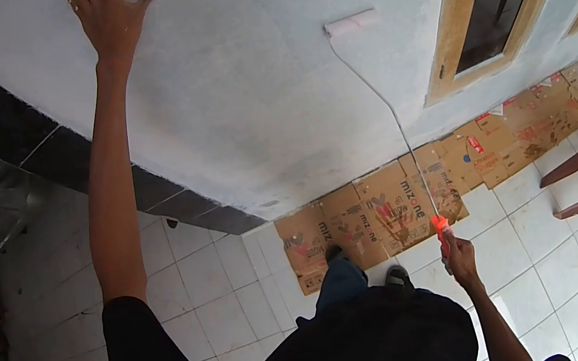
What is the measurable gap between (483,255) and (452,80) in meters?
0.878

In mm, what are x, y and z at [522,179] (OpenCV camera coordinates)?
(1190, 16, 1344)

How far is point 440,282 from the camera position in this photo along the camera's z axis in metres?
1.380

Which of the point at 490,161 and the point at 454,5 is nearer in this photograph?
the point at 454,5

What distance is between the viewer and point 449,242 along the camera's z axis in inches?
22.90

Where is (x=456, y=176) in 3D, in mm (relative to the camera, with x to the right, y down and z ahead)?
(839, -13, 1473)

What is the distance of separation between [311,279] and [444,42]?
4.068ft

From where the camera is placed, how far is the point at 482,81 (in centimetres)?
110.0

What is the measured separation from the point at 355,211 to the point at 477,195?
2.051ft

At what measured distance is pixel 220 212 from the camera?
1372 mm

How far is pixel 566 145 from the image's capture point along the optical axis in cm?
127.7

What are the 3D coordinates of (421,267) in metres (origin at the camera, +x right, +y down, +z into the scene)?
(0.615, 0.425, 1.401)

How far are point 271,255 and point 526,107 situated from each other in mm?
1655

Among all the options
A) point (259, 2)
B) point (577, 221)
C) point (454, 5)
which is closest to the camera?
point (259, 2)

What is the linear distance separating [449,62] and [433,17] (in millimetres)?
274

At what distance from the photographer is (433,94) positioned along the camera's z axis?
104.9 cm

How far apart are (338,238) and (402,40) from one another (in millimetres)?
1106

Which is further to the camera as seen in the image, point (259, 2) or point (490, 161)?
point (490, 161)

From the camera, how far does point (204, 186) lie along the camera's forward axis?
1016 mm

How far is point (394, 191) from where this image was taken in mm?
1554

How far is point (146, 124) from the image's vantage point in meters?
0.633

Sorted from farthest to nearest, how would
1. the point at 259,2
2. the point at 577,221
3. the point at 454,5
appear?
the point at 577,221
the point at 454,5
the point at 259,2
